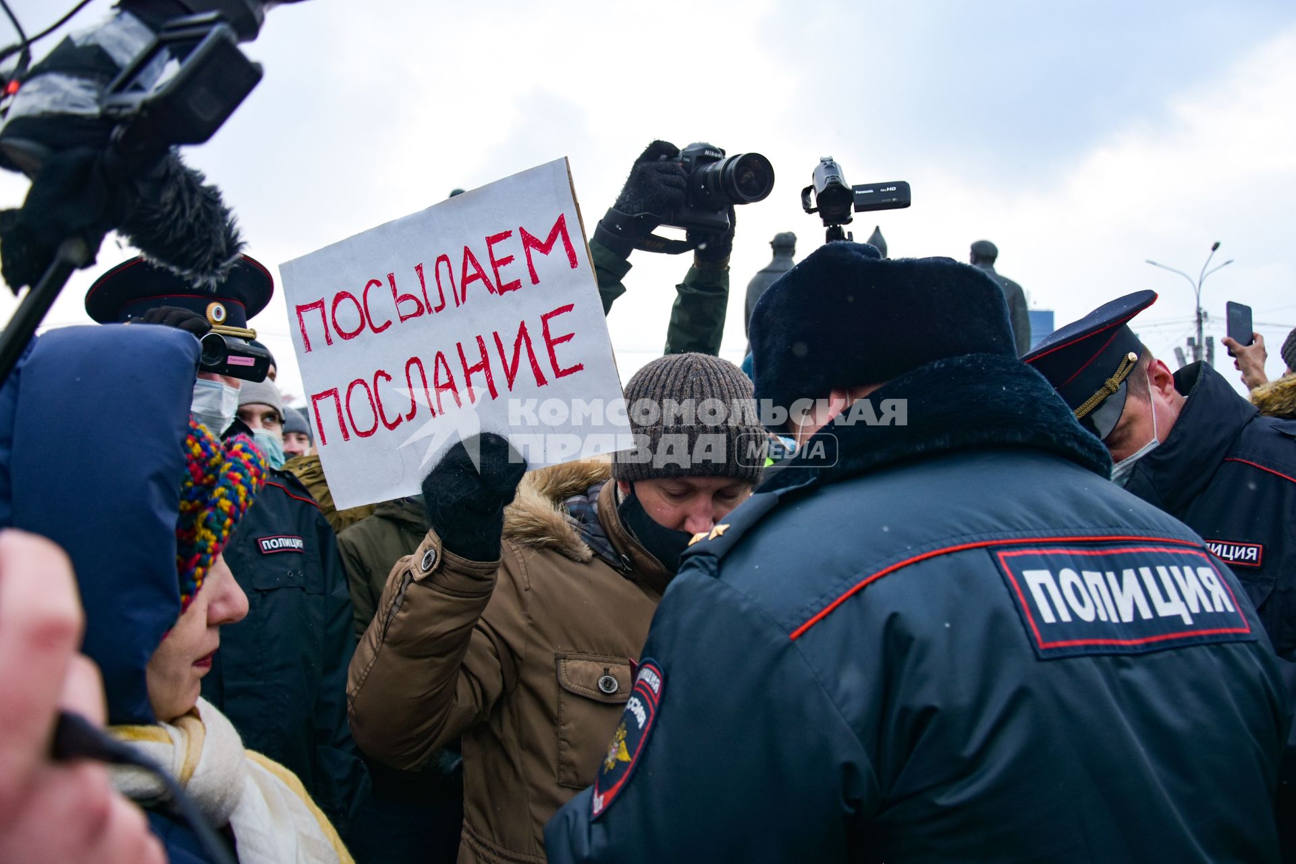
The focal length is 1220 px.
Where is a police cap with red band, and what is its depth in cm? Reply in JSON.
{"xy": [174, 290], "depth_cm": 177.9}
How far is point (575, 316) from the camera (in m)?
1.38
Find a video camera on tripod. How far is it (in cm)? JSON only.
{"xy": [848, 198], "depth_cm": 142.3}
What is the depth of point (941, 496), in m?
1.03
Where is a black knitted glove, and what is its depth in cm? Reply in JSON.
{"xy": [473, 495], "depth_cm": 126.1}
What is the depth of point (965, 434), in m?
1.05
